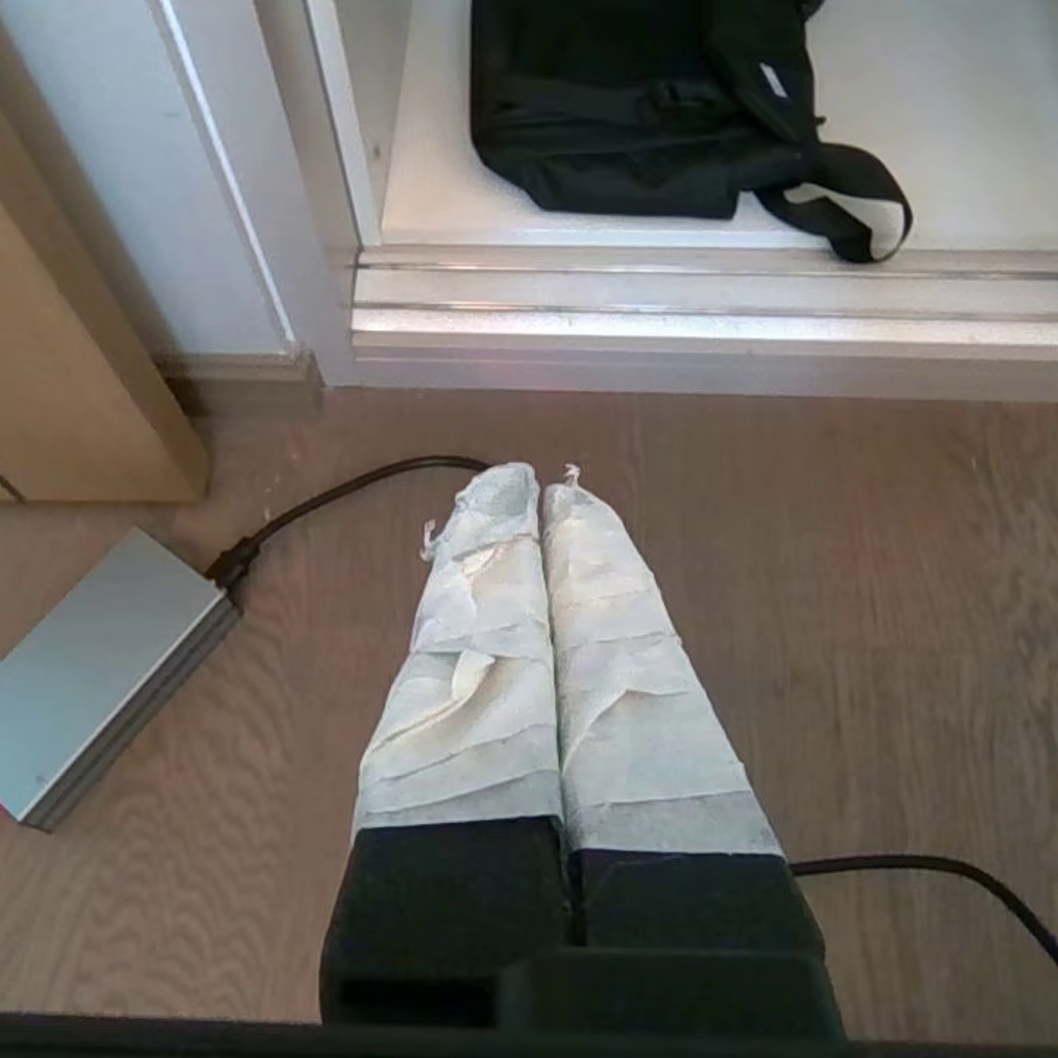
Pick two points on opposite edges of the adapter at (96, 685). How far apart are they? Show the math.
Physical span ≈ 11.4 cm
Edge pixels: (35, 627), (142, 728)
Span in the image = √((142 − 35)² + (728 − 627)²) = 147 px
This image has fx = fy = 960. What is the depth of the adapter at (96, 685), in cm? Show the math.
Distance = focal length × physical span ÷ span in the image = 960 × 11.4 ÷ 147 = 74.4 cm
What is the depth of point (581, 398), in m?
0.851
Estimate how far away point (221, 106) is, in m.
0.578
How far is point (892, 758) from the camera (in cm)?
70.4
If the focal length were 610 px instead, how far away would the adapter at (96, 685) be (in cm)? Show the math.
Distance = focal length × physical span ÷ span in the image = 610 × 11.4 ÷ 147 = 47.3 cm
